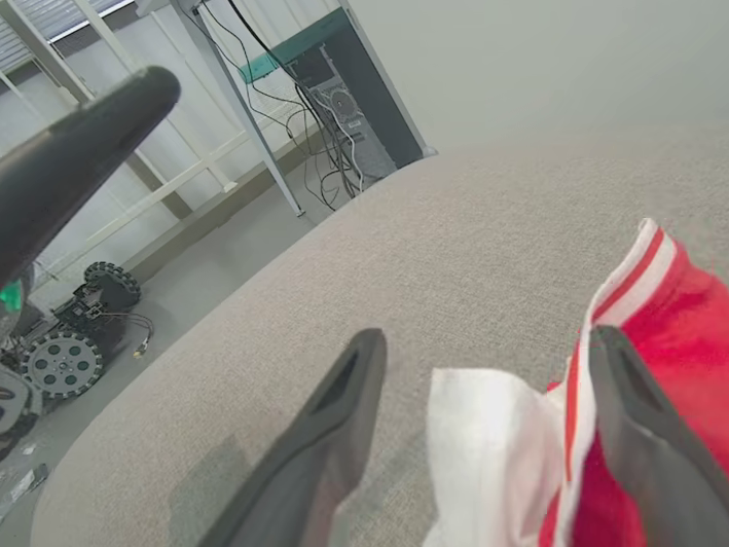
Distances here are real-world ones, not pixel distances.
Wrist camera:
| distance between the spot at [414, 450] and the spot at [503, 92] | 68.6cm |
| depth to the spot at [503, 92] | 76.4cm |
| the spot at [692, 326] vs the spot at [366, 302] nearer camera | The spot at [692, 326] |
| the spot at [481, 232] camera depth | 34.3cm |
| camera depth of the spot at [414, 450] | 20.8cm |
